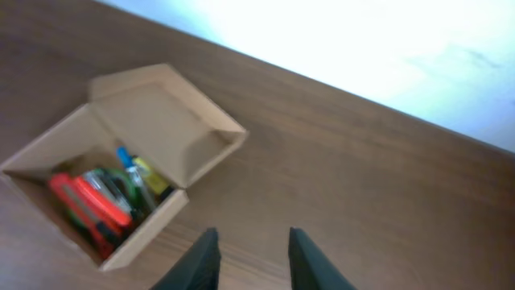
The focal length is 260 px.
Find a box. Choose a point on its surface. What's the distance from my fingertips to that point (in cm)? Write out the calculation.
Where the fingertips would meet: at (254, 240), depth: about 9.5 cm
Box: at (147, 112), depth: about 41.4 cm
Ahead = object depth - fingertip depth = 41.4 - 9.5 = 31.9 cm
Right of the fingertips: about -17.1 cm
Down from the fingertips: about -8.5 cm
Straight-line distance = sqrt(ahead^2 + right^2 + down^2) = sqrt(31.9^2 + (-17.1)^2 + (-8.5)^2) = 37.2 cm
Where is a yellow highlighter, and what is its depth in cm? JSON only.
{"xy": [156, 182], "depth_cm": 43.4}
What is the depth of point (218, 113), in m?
0.449
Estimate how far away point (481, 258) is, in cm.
50.4
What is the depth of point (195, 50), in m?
0.566
